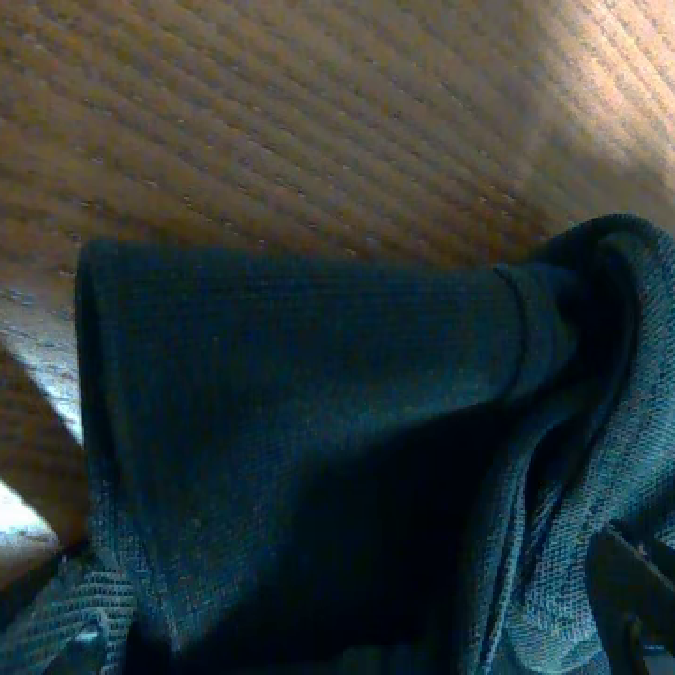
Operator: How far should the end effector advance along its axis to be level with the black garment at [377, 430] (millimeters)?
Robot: 7 millimeters
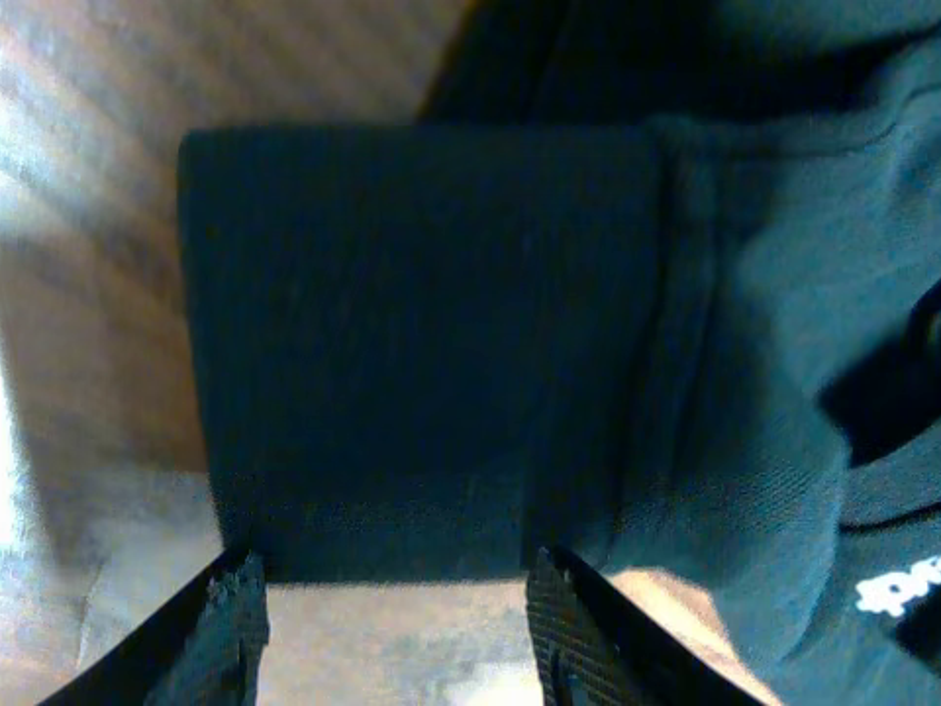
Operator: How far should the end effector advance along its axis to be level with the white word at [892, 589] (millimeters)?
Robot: 25 millimeters
